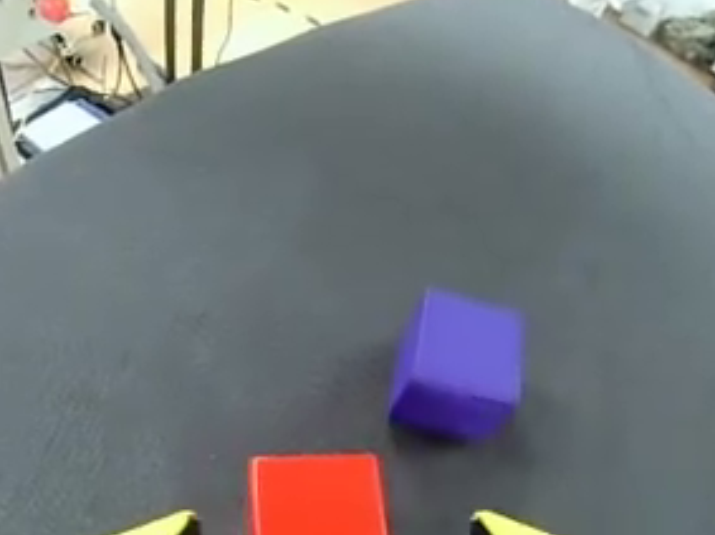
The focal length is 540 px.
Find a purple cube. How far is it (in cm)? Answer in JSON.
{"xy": [458, 374], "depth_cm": 13.5}
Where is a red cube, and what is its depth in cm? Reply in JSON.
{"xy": [319, 526], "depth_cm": 10.8}
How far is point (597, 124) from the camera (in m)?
0.283
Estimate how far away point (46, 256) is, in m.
0.167
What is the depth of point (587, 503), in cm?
15.1
